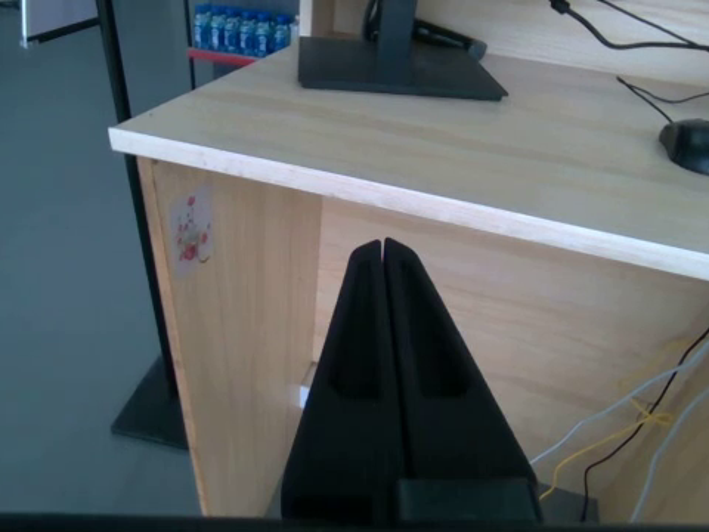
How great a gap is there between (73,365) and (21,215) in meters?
0.796

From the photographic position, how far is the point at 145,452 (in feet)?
3.835

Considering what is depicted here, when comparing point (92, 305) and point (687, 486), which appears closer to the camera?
point (687, 486)

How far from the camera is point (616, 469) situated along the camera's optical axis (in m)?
1.072

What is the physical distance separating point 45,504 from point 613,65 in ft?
4.615

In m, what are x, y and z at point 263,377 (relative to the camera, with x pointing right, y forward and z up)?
(-0.161, 0.826, -0.194)

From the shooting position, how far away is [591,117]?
53.1 cm

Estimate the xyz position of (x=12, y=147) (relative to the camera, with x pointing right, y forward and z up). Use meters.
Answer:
(-1.520, 2.079, 0.527)

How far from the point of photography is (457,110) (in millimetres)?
503

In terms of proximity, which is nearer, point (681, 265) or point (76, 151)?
point (681, 265)

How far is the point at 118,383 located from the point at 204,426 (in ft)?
2.663

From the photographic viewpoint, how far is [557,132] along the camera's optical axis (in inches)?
18.93

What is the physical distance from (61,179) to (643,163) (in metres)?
2.106

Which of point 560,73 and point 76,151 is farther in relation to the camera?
point 76,151

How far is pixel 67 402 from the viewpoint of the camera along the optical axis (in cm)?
124.6

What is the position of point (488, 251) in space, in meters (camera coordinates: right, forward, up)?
(0.246, 0.906, 0.026)

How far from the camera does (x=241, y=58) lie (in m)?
1.802

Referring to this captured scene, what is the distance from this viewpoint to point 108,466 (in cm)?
114.0

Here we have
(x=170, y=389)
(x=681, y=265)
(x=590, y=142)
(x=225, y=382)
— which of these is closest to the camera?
(x=681, y=265)

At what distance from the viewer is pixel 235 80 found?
0.500 meters

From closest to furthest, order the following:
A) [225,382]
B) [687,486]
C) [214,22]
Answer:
[225,382] → [687,486] → [214,22]

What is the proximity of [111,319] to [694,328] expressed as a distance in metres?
1.482

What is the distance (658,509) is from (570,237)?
872 millimetres
